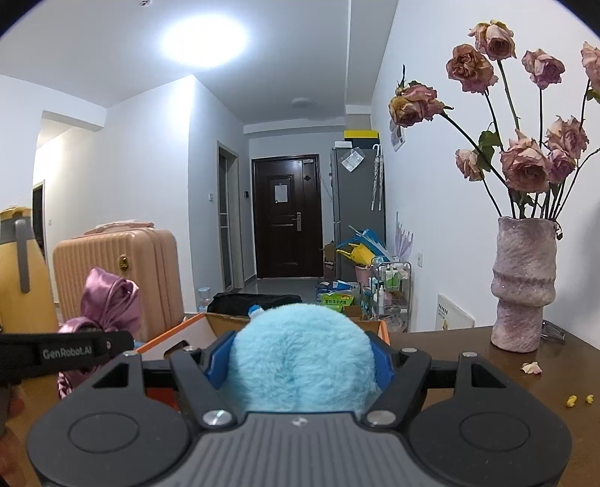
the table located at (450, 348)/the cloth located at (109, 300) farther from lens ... the table
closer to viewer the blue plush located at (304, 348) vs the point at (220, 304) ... the blue plush located at (304, 348)
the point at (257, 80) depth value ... 271.6 centimetres
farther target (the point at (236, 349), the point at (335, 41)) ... the point at (335, 41)
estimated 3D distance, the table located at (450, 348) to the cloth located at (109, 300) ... 51.5 centimetres
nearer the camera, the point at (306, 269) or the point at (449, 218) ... the point at (449, 218)
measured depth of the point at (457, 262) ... 113.5 centimetres
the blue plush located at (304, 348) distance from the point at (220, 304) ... 127.8 centimetres
